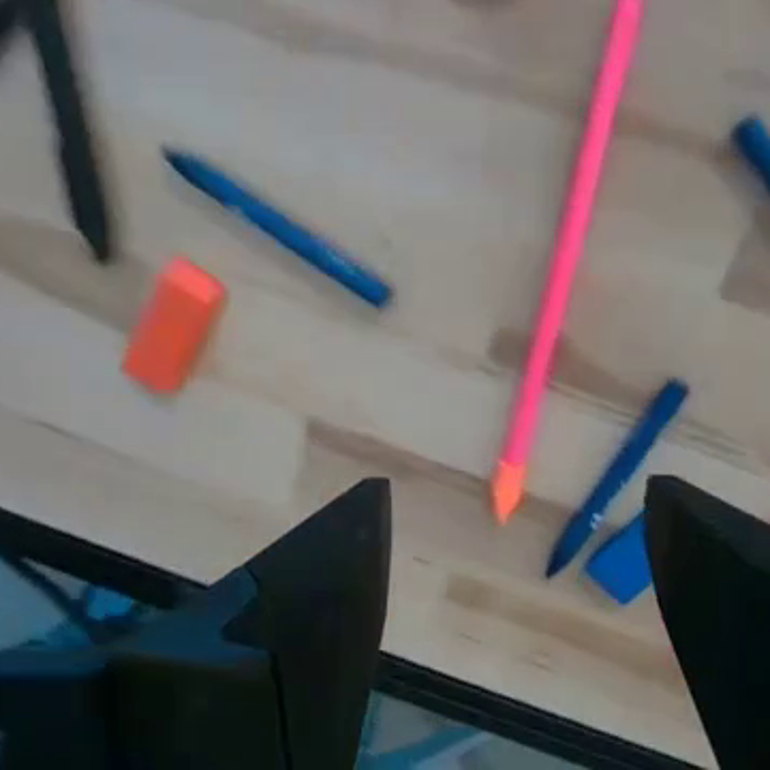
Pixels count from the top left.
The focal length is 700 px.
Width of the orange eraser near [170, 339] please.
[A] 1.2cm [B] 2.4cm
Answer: B
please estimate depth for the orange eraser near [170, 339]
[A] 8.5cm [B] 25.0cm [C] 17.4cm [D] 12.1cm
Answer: B
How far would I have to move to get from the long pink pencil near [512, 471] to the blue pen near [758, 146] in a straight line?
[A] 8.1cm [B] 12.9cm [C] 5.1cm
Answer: B
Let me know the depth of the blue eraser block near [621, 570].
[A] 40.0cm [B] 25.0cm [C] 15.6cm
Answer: B
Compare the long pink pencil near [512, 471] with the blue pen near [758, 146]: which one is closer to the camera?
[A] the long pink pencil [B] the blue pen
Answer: B
